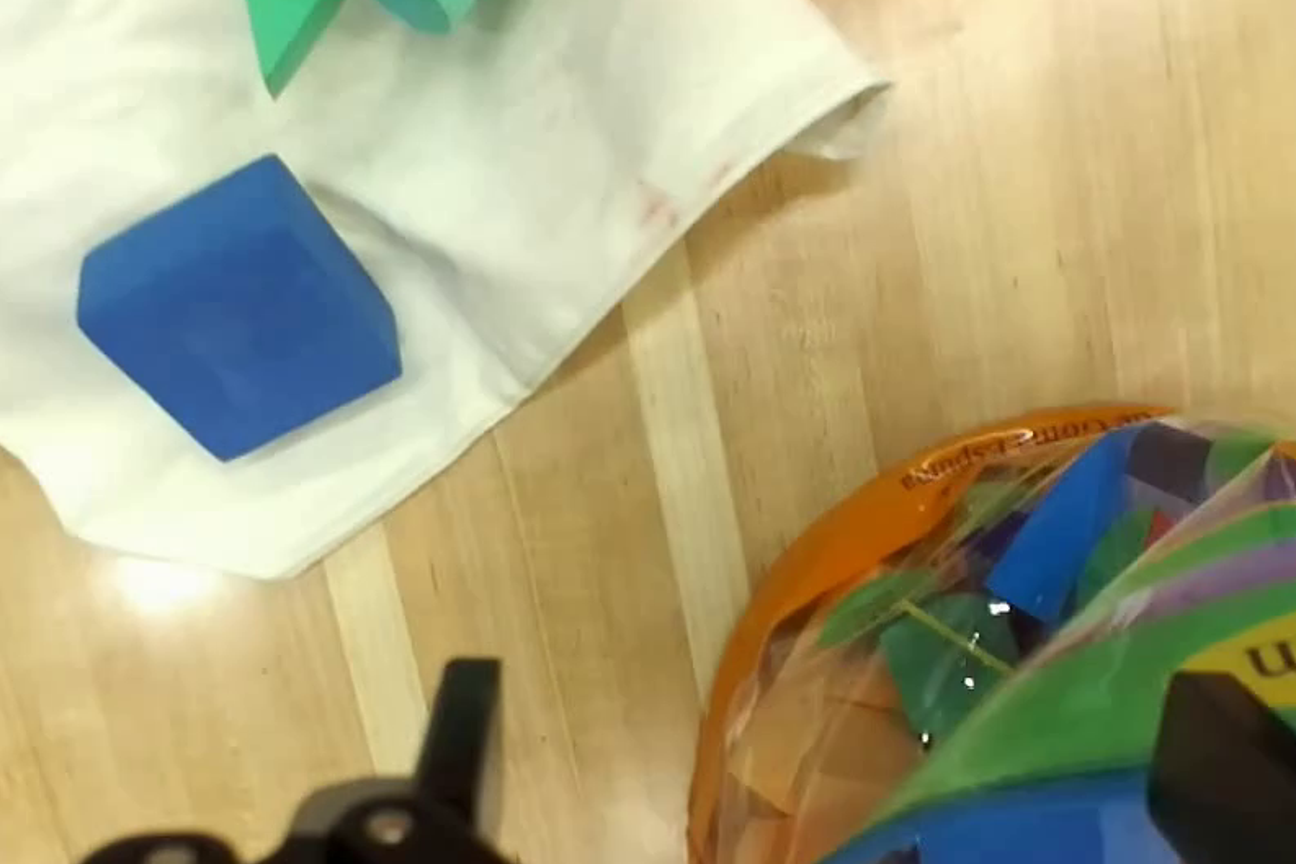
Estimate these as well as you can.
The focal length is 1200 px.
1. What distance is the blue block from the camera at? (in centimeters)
It's roughly 38.2 cm from the lens.
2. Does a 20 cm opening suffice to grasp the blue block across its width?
Yes
